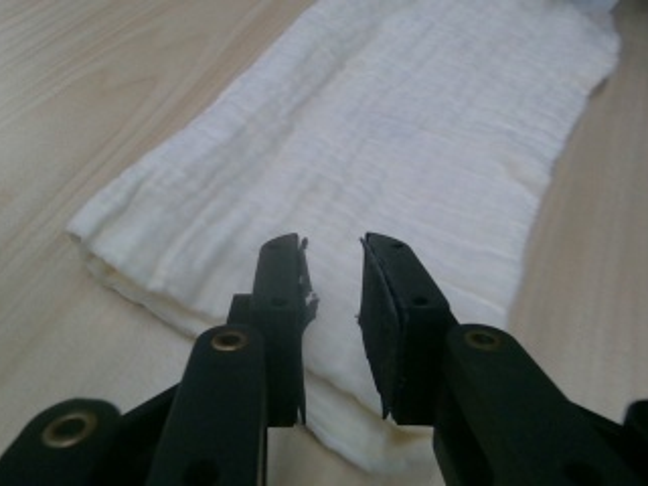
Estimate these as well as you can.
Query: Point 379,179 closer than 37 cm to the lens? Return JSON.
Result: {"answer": true}
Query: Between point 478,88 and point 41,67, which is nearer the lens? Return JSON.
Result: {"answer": "point 41,67"}
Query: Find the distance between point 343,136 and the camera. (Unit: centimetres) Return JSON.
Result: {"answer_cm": 20.0}
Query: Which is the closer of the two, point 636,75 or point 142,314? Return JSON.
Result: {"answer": "point 142,314"}
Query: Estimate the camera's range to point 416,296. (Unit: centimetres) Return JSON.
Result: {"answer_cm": 8.1}
